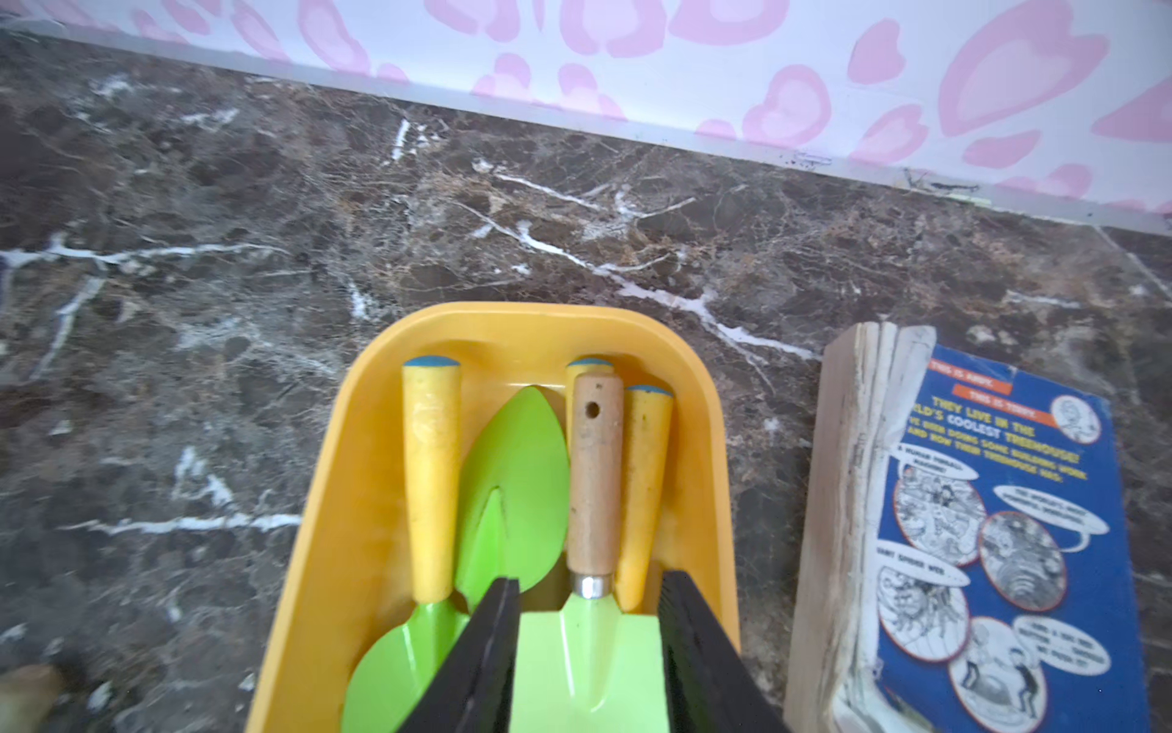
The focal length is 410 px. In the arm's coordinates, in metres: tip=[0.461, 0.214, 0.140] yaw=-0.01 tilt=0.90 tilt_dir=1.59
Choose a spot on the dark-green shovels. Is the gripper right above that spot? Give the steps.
Dark-green shovels: at (513, 483)
Going straight down, the gripper lands at: (588, 588)
Gap right in the picture ≈ -0.035 m
Gap up in the picture ≈ 0.041 m
Picture right, in the arm's axes = (cos(yaw), sin(yaw)) = (cos(-0.01), sin(-0.01)) = (1.000, -0.010)
Picture up, in the arm's axes = (-sin(yaw), cos(yaw)) = (0.010, 1.000)
Move = gap right × picture right + gap up × picture up = -0.035 × (1.000, -0.010) + 0.041 × (0.010, 1.000) = (-0.035, 0.041) m
New position = tip + move = (0.461, 0.214) + (-0.035, 0.041) = (0.426, 0.255) m
Length of the move = √((-0.035)² + 0.041²) = 0.054 m
Lined up (within 0.02 m)? 0.054 ≥ 0.02, so no
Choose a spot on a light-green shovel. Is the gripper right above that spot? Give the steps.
Light-green shovel: at (593, 495)
Going straight down, the gripper lands at: (588, 588)
Gap right in the picture ≈ 0.003 m
Gap up in the picture ≈ 0.033 m
Picture right, in the arm's axes = (cos(yaw), sin(yaw)) = (cos(-0.01), sin(-0.01)) = (1.000, -0.010)
Picture up, in the arm's axes = (-sin(yaw), cos(yaw)) = (0.010, 1.000)
Move = gap right × picture right + gap up × picture up = 0.003 × (1.000, -0.010) + 0.033 × (0.010, 1.000) = (0.003, 0.033) m
New position = tip + move = (0.461, 0.214) + (0.003, 0.033) = (0.464, 0.247) m
Length of the move = √(0.003² + 0.033²) = 0.033 m
Lined up (within 0.02 m)? 0.033 ≥ 0.02, so no
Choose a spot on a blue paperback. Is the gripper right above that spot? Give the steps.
Blue paperback: at (990, 507)
Going straight down, the gripper lands at: (588, 588)
Gap right in the picture ≈ 0.187 m
Gap up in the picture ≈ 0.033 m
Picture right, in the arm's axes = (cos(yaw), sin(yaw)) = (cos(-0.01), sin(-0.01)) = (1.000, -0.010)
Picture up, in the arm's axes = (-sin(yaw), cos(yaw)) = (0.010, 1.000)
Move = gap right × picture right + gap up × picture up = 0.187 × (1.000, -0.010) + 0.033 × (0.010, 1.000) = (0.187, 0.031) m
New position = tip + move = (0.461, 0.214) + (0.187, 0.031) = (0.648, 0.245) m
Length of the move = √(0.187² + 0.031²) = 0.190 m
Lined up (within 0.02 m)? 0.190 ≥ 0.02, so no
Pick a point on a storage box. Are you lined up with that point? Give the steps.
Storage box: at (533, 314)
Going straight down, the gripper lands at: (588, 588)
Gap right in the picture ≈ -0.025 m
Gap up in the picture ≈ 0.105 m
Picture right, in the arm's axes = (cos(yaw), sin(yaw)) = (cos(-0.01), sin(-0.01)) = (1.000, -0.010)
Picture up, in the arm's axes = (-sin(yaw), cos(yaw)) = (0.010, 1.000)
Move = gap right × picture right + gap up × picture up = -0.025 × (1.000, -0.010) + 0.105 × (0.010, 1.000) = (-0.024, 0.105) m
New position = tip + move = (0.461, 0.214) + (-0.024, 0.105) = (0.437, 0.319) m
Length of the move = √((-0.024)² + 0.105²) = 0.108 m
Lined up (within 0.02 m)? 0.108 ≥ 0.02, so no
